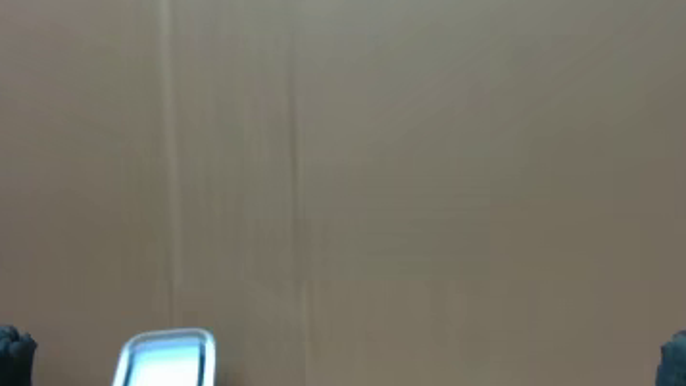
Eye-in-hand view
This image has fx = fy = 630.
What is the true 3D distance from the spot at <204, 225> to the spot at <89, 283>? In cm, please.

15.9

Length of the straight line joining the spot at <558, 73> and the spot at <471, 206>? In cm, please.

15.2

depth from camera for the spot at <471, 206>
In cm, please.

61.4

How far does the spot at <381, 10> lie from the point of view of this shot? In cm, please.

60.0

Give the depth of the spot at <8, 283> relative to the camera. In cm, please.

74.8

Depth to the spot at <558, 73>, please. In cm, please.

57.5

How far are the spot at <8, 283> and the spot at <72, 277> from each other? In cm, please.

8.6

Range to the spot at <72, 277>? In cm, please.

72.6

